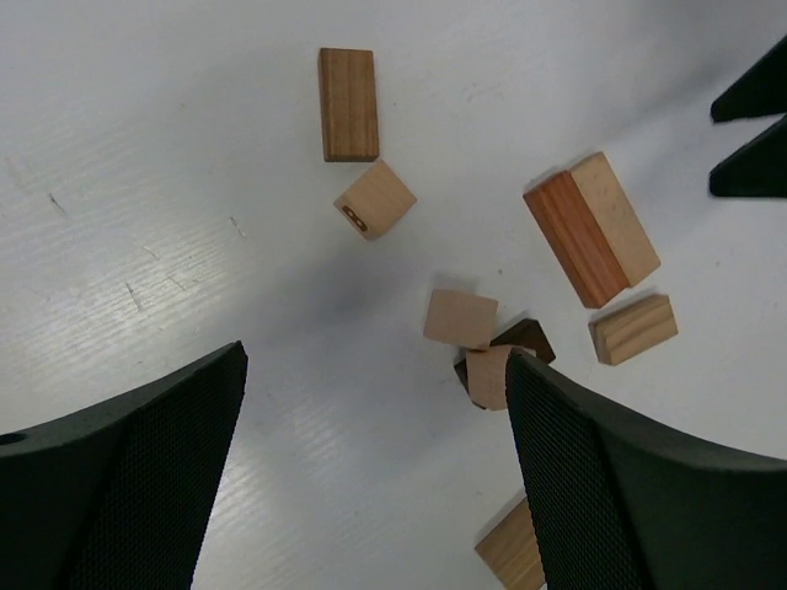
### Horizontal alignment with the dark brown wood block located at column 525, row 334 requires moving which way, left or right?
right

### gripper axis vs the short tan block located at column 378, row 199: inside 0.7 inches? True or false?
false

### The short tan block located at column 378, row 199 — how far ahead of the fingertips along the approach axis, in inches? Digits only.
4.7

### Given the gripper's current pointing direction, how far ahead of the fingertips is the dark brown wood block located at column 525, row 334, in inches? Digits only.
3.6

